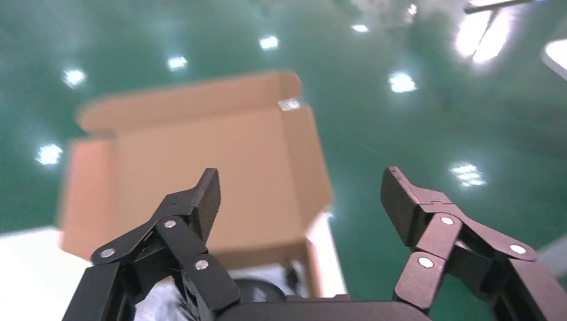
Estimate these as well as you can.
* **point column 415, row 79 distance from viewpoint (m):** 0.52
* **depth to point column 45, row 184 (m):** 0.45
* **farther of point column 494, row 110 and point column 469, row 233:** point column 494, row 110
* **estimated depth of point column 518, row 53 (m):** 0.55
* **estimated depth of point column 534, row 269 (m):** 0.08
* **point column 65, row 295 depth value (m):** 0.36
